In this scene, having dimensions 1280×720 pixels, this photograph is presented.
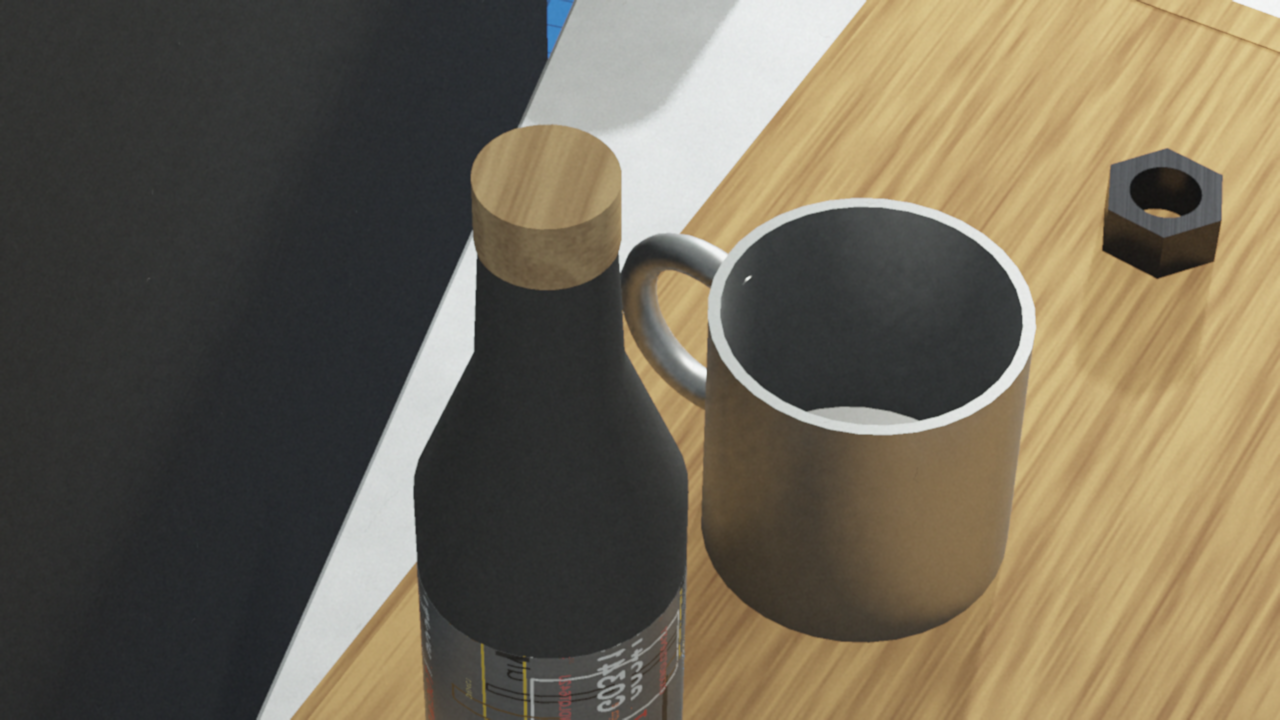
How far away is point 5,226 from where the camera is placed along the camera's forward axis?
3.735 ft

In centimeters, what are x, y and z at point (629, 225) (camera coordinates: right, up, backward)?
(-0.4, 5.5, -145.2)

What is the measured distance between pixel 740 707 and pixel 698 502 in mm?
69

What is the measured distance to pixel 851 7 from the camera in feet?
5.069

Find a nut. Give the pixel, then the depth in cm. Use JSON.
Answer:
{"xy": [1167, 192], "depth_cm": 102.1}

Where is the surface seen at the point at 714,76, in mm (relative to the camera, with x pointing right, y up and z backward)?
(32, 121, -1514)

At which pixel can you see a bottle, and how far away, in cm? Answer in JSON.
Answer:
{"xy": [550, 466], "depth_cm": 73.5}

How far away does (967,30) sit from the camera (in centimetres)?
107.8

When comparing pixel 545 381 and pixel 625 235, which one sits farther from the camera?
pixel 625 235

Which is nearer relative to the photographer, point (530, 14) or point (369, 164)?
point (369, 164)

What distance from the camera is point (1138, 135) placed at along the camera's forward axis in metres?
1.047

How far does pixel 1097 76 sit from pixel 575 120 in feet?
1.510

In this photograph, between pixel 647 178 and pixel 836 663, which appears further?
pixel 647 178

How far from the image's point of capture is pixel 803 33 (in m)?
1.533

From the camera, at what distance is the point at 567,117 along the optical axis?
4.906ft

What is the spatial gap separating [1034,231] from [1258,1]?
554 millimetres

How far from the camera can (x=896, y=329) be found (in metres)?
0.942

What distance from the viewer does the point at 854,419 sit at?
963 mm

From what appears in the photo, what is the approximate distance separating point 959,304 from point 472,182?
0.252 m
